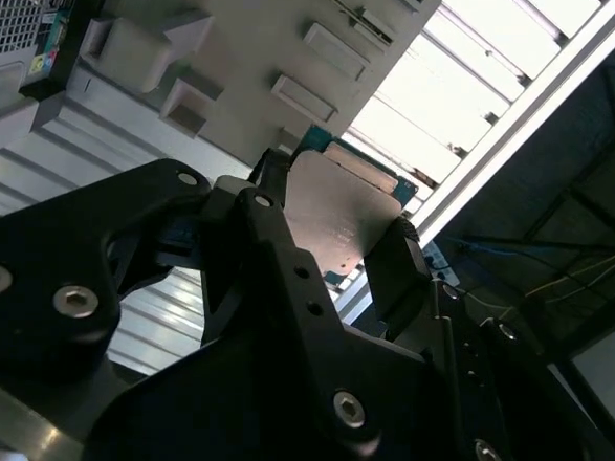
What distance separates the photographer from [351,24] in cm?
32.5

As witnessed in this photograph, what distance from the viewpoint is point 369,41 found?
0.330 meters

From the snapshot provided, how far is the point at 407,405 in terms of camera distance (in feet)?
0.259

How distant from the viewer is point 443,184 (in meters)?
0.405

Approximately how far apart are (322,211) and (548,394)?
8.7 centimetres

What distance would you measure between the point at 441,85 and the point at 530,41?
0.078 m

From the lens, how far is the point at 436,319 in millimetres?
104

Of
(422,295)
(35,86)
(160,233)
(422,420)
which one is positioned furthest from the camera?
(35,86)

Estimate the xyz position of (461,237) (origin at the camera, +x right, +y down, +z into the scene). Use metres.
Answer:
(0.515, 0.022, 1.384)

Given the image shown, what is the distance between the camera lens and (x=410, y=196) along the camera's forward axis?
0.491ft

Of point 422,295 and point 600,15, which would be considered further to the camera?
point 600,15

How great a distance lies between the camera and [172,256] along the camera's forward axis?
0.342 feet

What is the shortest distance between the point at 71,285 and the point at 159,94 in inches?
13.11

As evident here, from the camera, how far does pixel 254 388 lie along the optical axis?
7.0 cm

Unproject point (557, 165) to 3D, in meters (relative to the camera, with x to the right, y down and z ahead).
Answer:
(0.768, -0.201, 1.256)

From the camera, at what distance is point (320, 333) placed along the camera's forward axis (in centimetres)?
7.4

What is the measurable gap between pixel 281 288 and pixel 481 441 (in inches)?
1.72

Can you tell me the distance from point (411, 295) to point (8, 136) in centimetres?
30.9

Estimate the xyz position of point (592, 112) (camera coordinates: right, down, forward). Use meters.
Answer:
(0.821, -0.340, 1.174)

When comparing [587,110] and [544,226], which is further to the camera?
[544,226]

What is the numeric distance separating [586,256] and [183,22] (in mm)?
1551

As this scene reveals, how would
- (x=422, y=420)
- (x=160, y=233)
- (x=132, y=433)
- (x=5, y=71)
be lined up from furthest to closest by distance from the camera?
(x=5, y=71) > (x=160, y=233) > (x=422, y=420) > (x=132, y=433)

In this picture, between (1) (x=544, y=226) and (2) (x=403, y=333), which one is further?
(1) (x=544, y=226)
